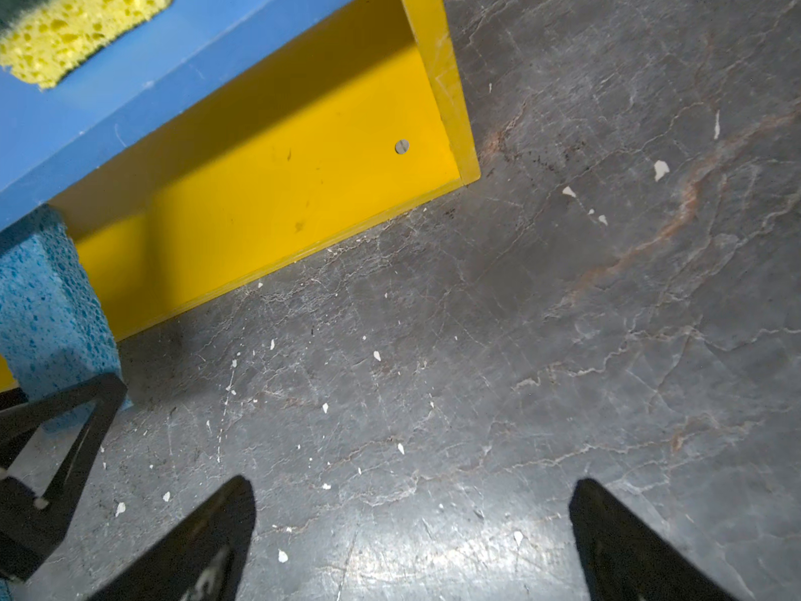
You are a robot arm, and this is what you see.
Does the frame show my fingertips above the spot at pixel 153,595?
Yes
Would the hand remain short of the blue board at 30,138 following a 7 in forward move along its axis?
No
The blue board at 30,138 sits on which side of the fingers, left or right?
Left
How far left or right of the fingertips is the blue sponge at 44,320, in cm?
Left 21.1 cm
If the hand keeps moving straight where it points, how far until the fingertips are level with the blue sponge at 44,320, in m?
Roughly 0.101 m
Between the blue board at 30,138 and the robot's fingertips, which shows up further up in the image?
The blue board at 30,138
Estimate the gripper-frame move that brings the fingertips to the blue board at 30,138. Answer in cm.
Left 14.4 cm, up 8.2 cm and forward 7.2 cm
